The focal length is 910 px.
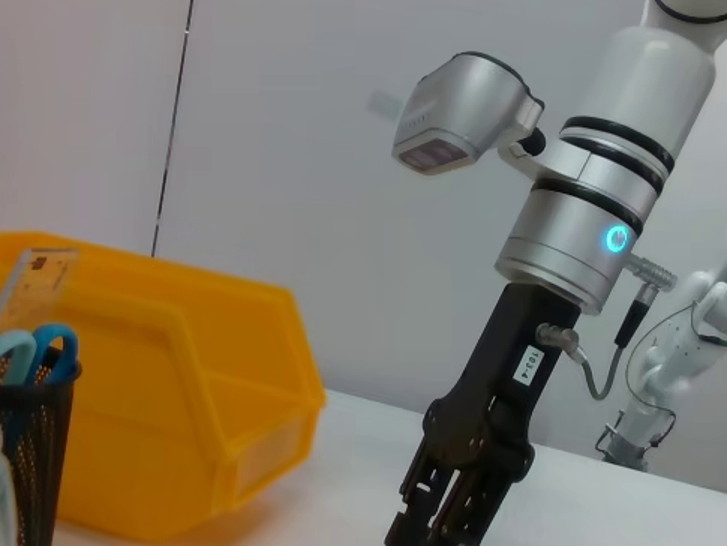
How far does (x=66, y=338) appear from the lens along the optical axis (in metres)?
0.343

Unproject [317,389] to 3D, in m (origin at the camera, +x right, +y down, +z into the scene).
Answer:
(-0.027, 0.069, 0.535)

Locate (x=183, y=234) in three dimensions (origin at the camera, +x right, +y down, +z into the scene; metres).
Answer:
(-0.171, -0.036, 0.864)

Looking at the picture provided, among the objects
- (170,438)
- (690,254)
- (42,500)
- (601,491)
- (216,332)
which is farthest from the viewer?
(690,254)

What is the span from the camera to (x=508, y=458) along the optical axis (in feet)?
1.407

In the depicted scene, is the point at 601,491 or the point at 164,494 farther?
the point at 601,491

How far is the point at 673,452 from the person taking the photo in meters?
2.323

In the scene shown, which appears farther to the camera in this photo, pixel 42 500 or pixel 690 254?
pixel 690 254

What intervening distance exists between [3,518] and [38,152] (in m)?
0.542

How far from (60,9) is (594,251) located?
17.05 inches

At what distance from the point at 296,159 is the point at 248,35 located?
0.392ft

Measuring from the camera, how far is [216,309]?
54.7 centimetres

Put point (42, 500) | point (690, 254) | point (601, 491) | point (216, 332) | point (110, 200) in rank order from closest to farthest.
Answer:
point (42, 500) < point (216, 332) < point (601, 491) < point (110, 200) < point (690, 254)

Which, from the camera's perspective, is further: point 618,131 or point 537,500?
point 537,500

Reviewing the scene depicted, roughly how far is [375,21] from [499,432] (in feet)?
1.602

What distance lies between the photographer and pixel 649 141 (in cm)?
45.8

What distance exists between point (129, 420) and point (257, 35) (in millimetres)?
496

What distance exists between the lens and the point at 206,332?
54.9cm

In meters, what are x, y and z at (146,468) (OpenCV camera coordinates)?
(-0.102, 0.092, 0.427)

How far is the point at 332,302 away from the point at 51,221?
10.39 inches

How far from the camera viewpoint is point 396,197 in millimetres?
827

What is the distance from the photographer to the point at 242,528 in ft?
1.584

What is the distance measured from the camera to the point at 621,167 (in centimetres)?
45.2
